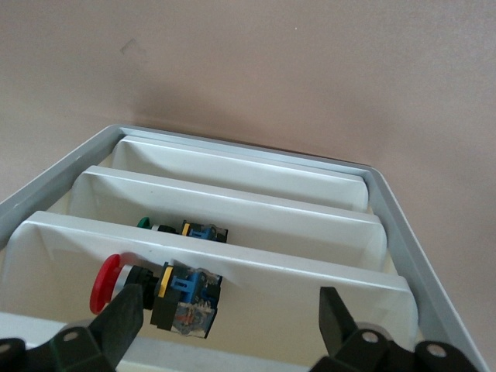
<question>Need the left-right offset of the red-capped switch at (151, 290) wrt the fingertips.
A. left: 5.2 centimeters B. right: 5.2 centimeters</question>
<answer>A. left: 5.2 centimeters</answer>
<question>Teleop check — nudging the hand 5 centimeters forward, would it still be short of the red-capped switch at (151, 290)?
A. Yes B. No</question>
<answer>B. No</answer>
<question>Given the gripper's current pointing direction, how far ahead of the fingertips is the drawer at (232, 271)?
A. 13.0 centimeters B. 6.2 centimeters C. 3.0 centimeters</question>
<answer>C. 3.0 centimeters</answer>
